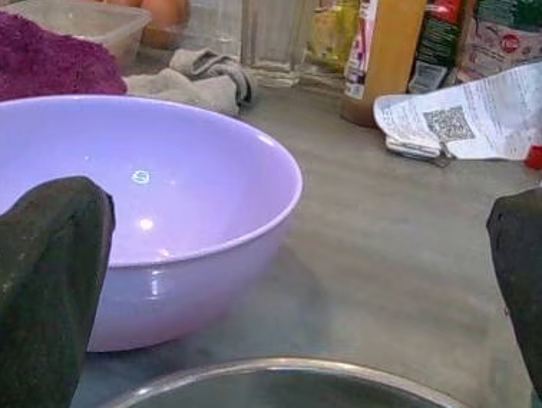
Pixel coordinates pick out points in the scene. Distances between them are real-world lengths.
Prompt: Any idea how far the point at (204, 342) is from the point at (23, 349)? Roughly is fine.
Response: 6 inches

Prompt: Let me know the depth of the point at (204, 342). Roughly is fine.
Response: 9 inches

Prompt: closer to camera: the point at (482, 99) or the point at (274, 341)?
Response: The point at (274, 341)

Prompt: Tell me if the point at (23, 349) is nearer to the camera than 1 inch.
Response: No

Prompt: What's the distance from my viewpoint to the point at (45, 279)? Roughly is fine.
Response: 3 inches

Prompt: Estimate depth: the point at (450, 148). Roughly is fine.
Response: 18 inches

